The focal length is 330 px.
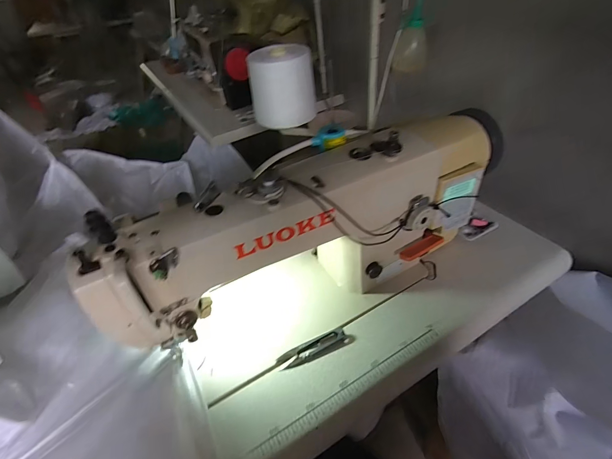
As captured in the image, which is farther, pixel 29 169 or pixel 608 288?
pixel 29 169

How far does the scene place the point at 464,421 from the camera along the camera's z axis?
0.632 m

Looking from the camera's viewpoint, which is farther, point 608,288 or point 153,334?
point 608,288

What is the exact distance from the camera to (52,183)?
35.27 inches

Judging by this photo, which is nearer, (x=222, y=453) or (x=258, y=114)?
(x=222, y=453)

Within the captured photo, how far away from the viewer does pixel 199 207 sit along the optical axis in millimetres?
358

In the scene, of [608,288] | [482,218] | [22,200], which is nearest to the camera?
[482,218]

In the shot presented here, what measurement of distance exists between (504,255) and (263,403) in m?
0.480

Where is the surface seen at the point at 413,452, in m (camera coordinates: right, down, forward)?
(0.332, 0.687, 1.003)

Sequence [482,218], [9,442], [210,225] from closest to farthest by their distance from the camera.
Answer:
[210,225] → [9,442] → [482,218]

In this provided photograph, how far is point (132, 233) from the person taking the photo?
34.2cm

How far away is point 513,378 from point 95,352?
70.8cm

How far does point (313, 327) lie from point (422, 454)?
799 millimetres

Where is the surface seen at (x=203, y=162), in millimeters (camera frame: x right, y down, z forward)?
(-438, -287, 1388)

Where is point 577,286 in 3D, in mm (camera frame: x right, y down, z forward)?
(609, 128, 731)

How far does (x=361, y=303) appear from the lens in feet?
1.712

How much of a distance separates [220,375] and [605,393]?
0.595 m

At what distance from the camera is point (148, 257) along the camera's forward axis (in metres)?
0.317

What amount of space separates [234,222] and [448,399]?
60.1cm

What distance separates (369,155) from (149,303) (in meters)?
0.315

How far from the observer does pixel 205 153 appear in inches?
52.92

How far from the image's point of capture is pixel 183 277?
0.340 metres

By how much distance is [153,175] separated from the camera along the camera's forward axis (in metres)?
1.403
